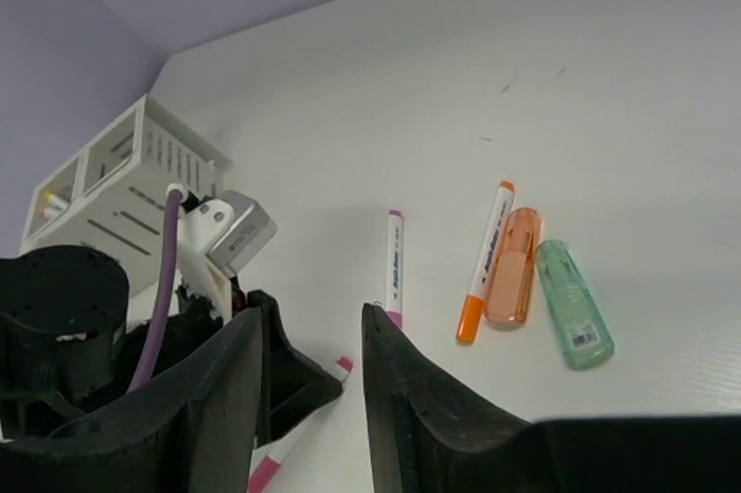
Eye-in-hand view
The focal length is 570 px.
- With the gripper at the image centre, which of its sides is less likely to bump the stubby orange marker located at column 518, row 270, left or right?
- Left
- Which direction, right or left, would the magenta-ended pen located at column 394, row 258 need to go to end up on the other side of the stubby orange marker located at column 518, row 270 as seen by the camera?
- Right
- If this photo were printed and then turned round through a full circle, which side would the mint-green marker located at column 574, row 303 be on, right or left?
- Right
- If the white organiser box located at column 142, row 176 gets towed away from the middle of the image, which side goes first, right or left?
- Left
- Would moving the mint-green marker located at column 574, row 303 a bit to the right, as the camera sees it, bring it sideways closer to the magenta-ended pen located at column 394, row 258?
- No
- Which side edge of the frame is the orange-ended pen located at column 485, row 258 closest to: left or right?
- Right
